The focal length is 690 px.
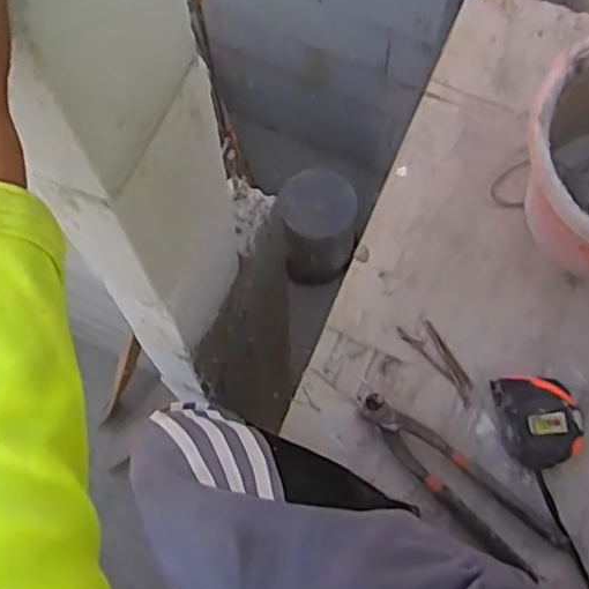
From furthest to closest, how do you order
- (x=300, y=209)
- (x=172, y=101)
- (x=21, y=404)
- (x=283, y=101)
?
1. (x=283, y=101)
2. (x=300, y=209)
3. (x=172, y=101)
4. (x=21, y=404)

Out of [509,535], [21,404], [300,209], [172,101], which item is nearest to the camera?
[21,404]

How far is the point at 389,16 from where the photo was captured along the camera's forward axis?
2.004 m

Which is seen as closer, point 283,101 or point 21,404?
point 21,404

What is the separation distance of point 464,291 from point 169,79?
38.3cm

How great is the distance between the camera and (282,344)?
1.325m

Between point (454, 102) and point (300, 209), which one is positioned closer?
point (454, 102)

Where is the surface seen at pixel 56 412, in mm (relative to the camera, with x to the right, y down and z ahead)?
(-83, 41, 242)

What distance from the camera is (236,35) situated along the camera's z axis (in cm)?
249.2

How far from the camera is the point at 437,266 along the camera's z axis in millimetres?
721

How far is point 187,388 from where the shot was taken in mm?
1041

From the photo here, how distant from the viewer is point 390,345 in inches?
27.46

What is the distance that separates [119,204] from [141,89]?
0.268 ft

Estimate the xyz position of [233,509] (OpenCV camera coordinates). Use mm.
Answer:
(-49, 173, 559)

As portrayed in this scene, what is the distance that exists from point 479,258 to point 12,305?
57.0cm

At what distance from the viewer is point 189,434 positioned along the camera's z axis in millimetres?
612

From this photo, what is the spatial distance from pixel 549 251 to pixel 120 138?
47.4cm

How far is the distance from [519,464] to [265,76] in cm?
223.5

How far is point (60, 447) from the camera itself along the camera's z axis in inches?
9.42

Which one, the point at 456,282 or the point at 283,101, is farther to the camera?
the point at 283,101

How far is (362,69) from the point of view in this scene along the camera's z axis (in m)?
2.269

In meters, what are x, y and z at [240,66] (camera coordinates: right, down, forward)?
(-0.204, -0.870, 2.634)
